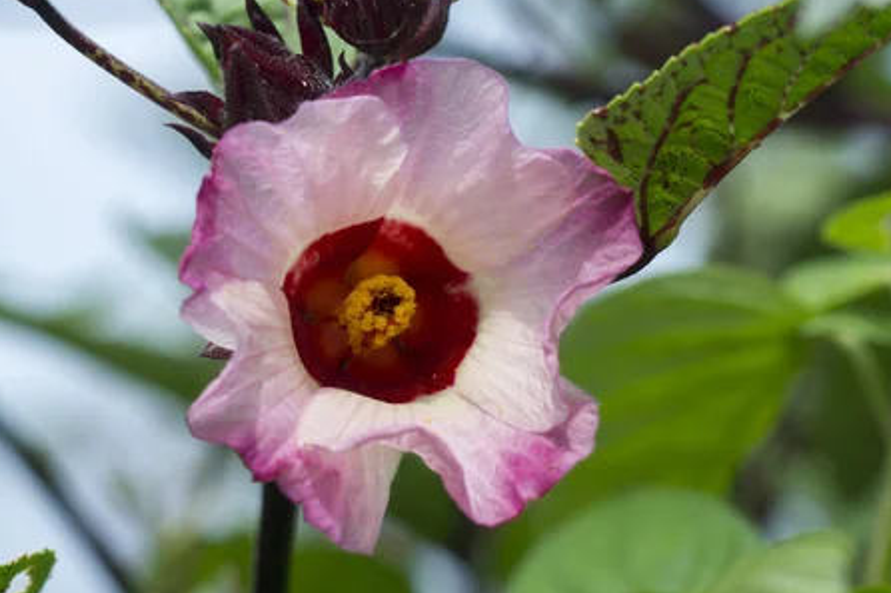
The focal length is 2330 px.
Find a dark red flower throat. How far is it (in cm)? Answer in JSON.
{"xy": [380, 312], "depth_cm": 41.4}
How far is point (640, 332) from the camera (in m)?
0.57
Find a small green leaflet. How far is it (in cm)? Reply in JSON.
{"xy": [738, 98], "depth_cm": 38.2}
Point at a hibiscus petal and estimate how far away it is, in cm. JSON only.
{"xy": [460, 446], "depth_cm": 37.4}
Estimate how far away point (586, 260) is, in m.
0.38
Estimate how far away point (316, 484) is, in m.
0.37
